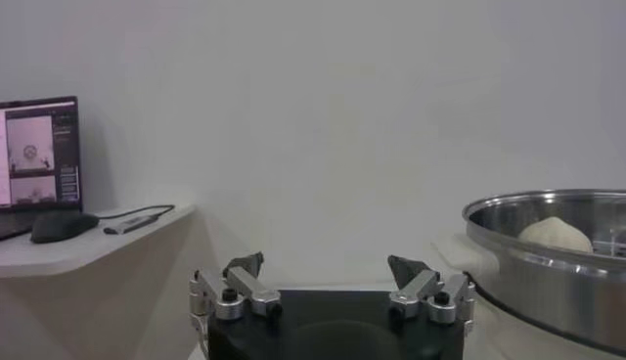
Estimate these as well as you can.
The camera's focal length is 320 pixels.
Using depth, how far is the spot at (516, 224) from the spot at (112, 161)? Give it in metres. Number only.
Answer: 0.805
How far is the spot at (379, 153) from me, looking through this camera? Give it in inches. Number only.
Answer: 26.3
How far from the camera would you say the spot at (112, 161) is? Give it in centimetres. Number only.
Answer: 73.5
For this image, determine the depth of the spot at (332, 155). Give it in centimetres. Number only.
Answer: 67.8
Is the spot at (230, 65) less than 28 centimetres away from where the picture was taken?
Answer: No.
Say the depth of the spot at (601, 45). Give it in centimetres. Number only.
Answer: 59.7
